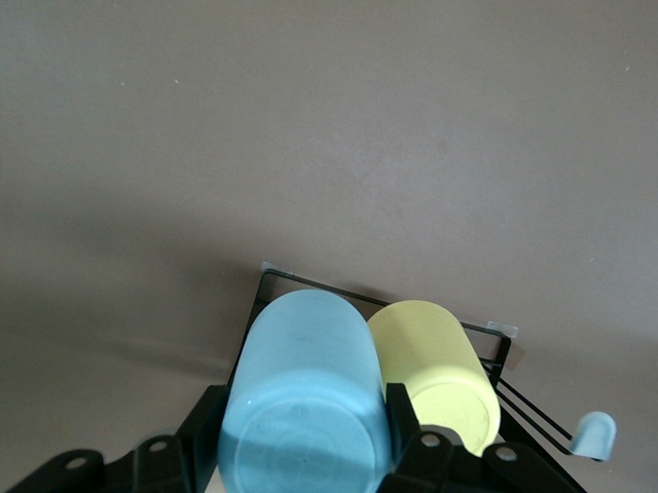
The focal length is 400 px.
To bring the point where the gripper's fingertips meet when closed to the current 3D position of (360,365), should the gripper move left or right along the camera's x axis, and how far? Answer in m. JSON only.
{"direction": "right", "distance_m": 0.020}

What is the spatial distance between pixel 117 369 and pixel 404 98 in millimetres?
330

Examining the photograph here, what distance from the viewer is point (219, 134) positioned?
12.44 inches

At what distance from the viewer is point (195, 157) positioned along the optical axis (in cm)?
31.7

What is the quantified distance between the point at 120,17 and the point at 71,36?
0.039 m

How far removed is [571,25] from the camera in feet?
1.093

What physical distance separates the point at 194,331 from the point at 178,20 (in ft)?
0.809

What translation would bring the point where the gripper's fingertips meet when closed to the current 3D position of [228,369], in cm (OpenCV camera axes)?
(-7.9, 4.0, 17.9)

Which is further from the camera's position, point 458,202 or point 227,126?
point 458,202

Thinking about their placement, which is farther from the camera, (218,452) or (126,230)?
(126,230)

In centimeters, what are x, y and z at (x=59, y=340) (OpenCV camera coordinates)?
(-22.4, 7.4, 32.4)

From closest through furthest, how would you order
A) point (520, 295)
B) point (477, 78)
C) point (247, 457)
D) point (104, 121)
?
point (247, 457)
point (104, 121)
point (477, 78)
point (520, 295)

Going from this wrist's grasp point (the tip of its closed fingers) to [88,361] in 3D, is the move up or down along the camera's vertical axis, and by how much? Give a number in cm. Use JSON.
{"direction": "down", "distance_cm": 3.0}

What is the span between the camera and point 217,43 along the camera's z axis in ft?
1.007

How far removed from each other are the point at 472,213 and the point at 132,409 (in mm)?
339

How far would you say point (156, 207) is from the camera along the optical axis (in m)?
0.319

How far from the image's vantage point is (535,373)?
0.375 m

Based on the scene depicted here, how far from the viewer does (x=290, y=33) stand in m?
0.311

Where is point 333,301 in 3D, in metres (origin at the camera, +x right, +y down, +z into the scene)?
(0.001, 0.025, 0.194)

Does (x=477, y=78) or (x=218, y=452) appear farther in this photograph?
(x=477, y=78)

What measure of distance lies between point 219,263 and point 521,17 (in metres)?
0.323

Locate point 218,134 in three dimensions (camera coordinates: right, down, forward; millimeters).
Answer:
(-90, -93, 316)

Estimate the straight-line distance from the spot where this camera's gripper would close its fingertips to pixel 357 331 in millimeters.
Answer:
36

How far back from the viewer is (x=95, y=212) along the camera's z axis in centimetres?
31.4

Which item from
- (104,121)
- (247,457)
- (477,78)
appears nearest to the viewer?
(247,457)

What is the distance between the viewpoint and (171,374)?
1.108 ft

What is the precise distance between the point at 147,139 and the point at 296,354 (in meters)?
0.251
